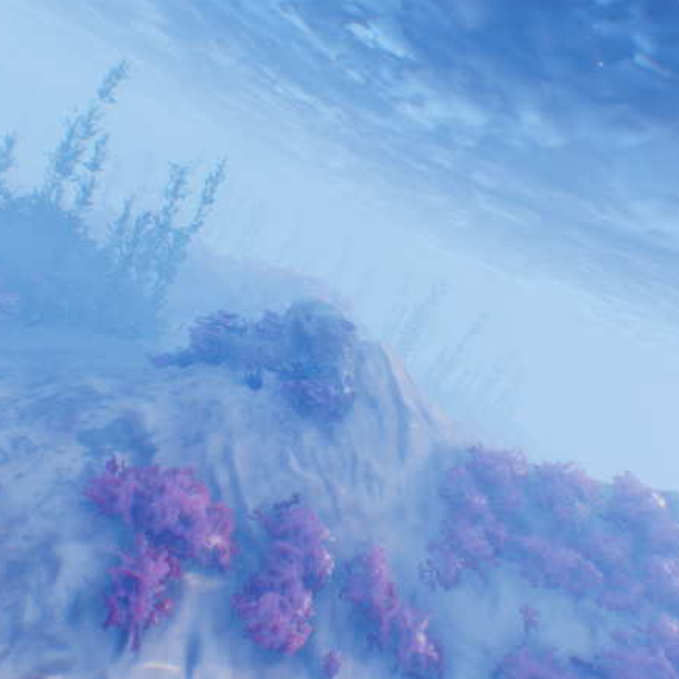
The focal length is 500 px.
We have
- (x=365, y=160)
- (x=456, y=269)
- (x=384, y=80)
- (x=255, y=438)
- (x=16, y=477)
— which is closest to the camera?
(x=16, y=477)

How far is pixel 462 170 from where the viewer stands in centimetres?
2346

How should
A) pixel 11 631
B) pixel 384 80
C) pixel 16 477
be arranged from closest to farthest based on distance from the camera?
pixel 11 631, pixel 16 477, pixel 384 80

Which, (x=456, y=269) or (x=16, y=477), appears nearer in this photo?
(x=16, y=477)

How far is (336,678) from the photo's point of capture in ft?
28.7

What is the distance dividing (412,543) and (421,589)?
3.18ft

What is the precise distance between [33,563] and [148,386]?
5.27 meters

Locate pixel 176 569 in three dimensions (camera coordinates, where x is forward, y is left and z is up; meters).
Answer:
(8.26, 2.62, -3.70)

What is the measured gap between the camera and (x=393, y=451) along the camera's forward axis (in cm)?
1286

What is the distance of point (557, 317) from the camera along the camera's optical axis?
66.2 metres

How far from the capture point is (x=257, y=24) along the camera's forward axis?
18628 mm

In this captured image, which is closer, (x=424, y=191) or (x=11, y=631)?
(x=11, y=631)

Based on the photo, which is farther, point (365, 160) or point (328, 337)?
point (365, 160)

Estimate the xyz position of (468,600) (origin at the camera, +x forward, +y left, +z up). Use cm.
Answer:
(1117, -289, -578)

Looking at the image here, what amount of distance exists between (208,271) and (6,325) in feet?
44.2

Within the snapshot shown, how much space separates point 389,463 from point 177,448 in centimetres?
507

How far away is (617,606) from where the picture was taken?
435 inches

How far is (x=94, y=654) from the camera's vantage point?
7.11m

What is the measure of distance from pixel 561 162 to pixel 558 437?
4382 centimetres

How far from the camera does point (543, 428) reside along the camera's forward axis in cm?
5499

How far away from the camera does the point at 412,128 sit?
69.6ft

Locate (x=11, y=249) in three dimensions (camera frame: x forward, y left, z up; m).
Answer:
(17.83, 11.54, 3.21)

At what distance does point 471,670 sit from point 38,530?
8499mm
